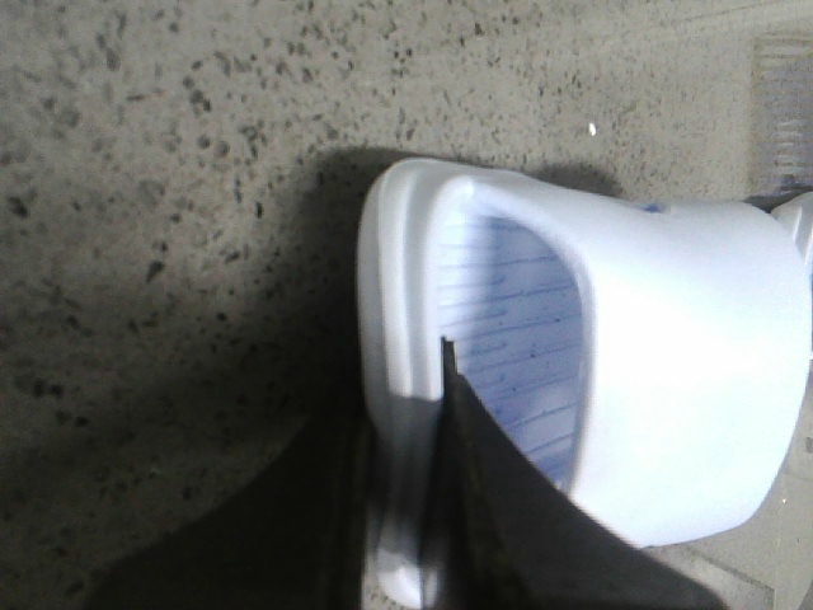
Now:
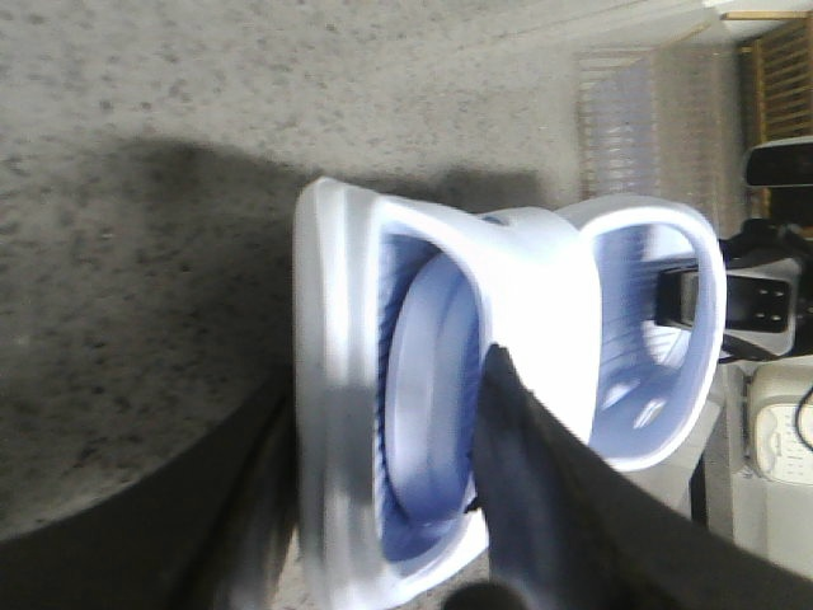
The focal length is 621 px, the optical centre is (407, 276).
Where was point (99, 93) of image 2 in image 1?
[542, 80]
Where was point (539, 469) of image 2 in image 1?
on the gripper
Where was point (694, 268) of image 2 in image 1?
out of view
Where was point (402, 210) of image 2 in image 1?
moved
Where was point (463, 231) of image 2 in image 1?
moved
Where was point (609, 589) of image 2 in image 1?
on the gripper
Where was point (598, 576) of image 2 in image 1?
on the gripper
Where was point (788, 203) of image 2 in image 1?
out of view
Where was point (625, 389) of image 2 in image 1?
out of view
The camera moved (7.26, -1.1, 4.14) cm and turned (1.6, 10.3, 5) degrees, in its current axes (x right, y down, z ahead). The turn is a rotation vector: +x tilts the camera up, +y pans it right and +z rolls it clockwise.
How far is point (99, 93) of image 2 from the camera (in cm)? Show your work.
In image 1: (542, 80)
Lens distortion: small
Without the rotation = (542, 80) rotated by (-1.6, -10.3, -5) degrees = (412, 97)
Disparity in x = 412 - 99 = 313 px
Pixels from centre = 412 - 407 = 5 px
Depth = (focal length * move right - pixels from centre * move ahead) / disparity = (621 * 7.26 - 5 * 4.14) / 313 = (4508.46 - 20.7) / 313 = 4487.76 / 313 = 14.3 cm
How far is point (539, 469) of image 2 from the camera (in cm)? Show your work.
In image 1: it moves with the camera, so can't triangulate
Depth: about 9.4 cm
